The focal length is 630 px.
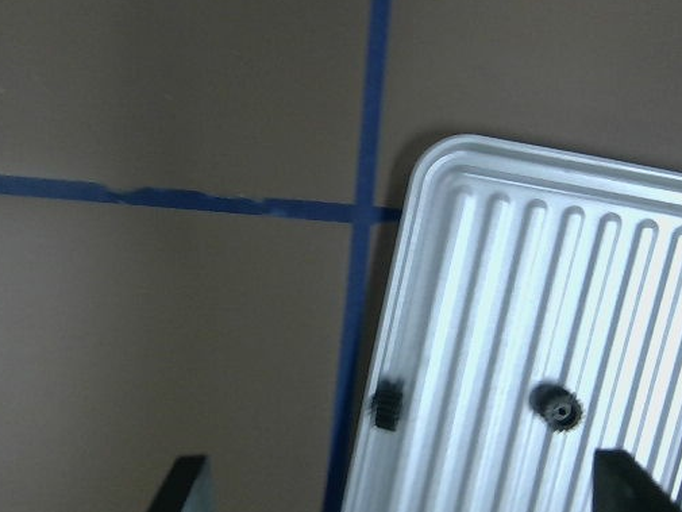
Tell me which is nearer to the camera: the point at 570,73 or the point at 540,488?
the point at 570,73

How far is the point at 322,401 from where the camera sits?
0.343 m

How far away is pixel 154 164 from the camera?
0.322 meters

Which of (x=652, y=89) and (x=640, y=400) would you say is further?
(x=640, y=400)

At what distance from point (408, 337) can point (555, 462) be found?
0.109 meters

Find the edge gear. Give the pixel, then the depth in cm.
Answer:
[388, 404], 32.1 cm

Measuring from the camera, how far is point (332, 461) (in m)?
0.348

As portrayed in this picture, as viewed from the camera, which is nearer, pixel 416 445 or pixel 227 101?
pixel 227 101

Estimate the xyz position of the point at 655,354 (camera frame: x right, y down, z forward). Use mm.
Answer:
(170, 53, 338)

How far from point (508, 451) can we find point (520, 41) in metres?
0.218

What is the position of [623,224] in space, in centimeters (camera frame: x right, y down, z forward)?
(14.8, -1.6, 32.7)

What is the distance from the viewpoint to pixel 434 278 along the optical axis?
0.330m

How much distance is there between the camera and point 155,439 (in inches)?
13.59

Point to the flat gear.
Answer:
(554, 407)

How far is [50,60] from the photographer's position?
31.3cm

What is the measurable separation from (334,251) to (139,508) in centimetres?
17.9

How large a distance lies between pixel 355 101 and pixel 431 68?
0.137 ft

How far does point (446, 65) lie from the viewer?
315mm

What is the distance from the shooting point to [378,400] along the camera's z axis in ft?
1.060
